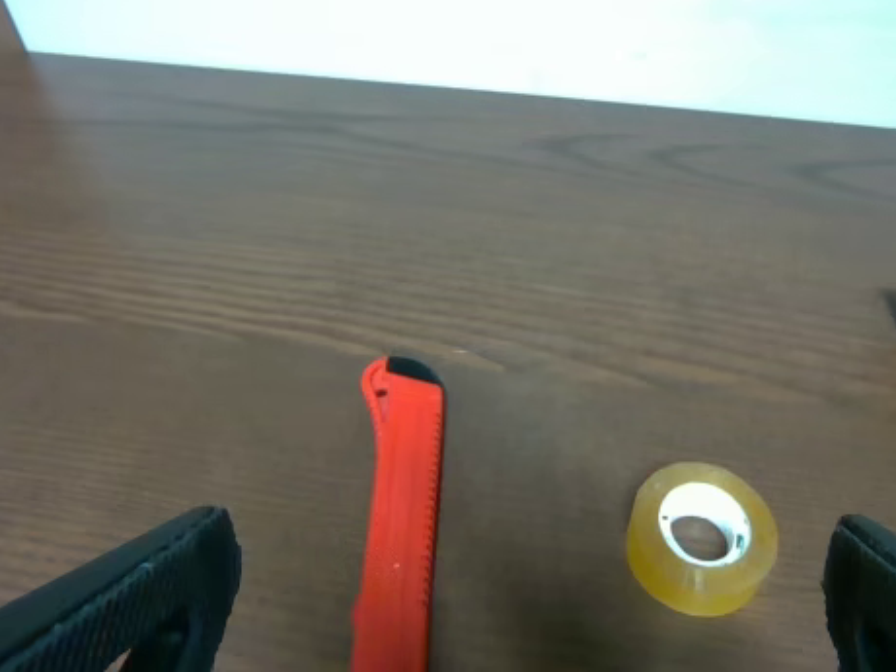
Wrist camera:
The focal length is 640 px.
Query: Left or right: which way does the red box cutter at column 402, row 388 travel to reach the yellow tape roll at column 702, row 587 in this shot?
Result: right
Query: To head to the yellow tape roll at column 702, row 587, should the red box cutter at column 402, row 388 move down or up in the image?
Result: down
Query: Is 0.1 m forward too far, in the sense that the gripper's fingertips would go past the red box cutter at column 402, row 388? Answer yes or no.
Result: no
